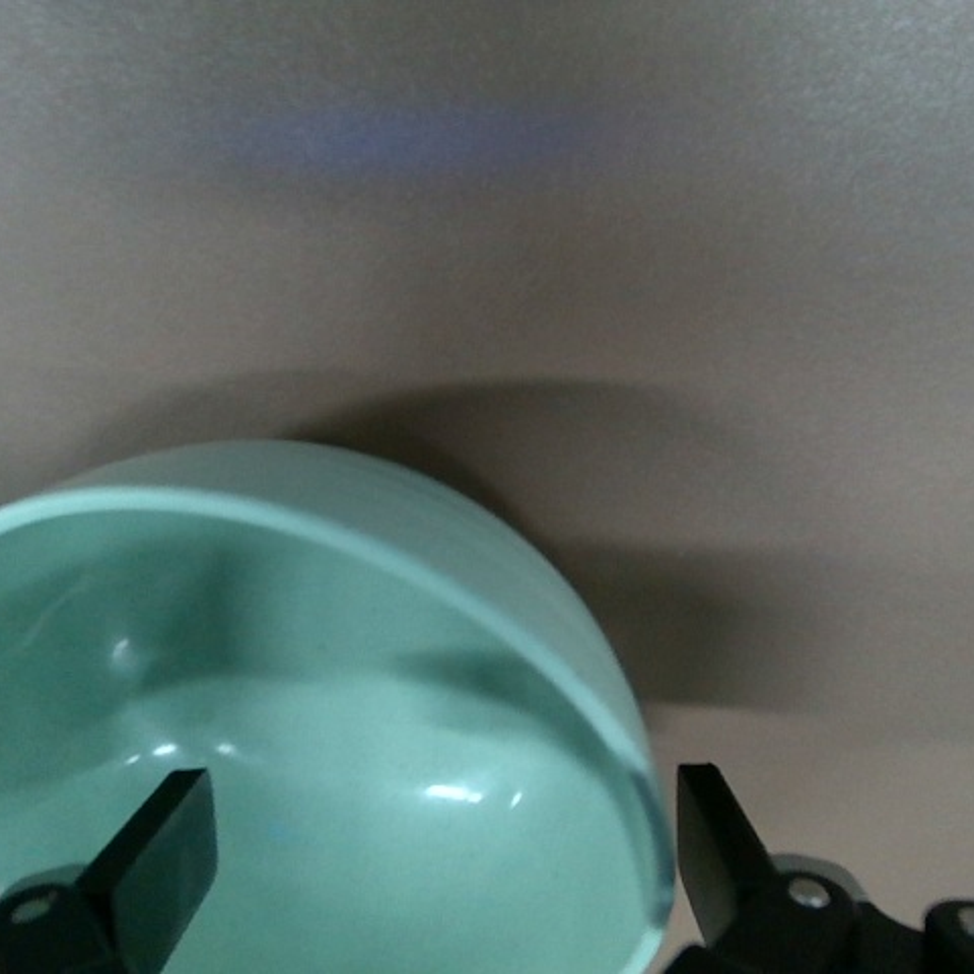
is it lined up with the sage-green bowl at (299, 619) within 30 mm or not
no
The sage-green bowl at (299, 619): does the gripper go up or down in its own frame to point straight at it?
up
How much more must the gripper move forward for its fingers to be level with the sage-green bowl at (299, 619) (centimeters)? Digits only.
1.1
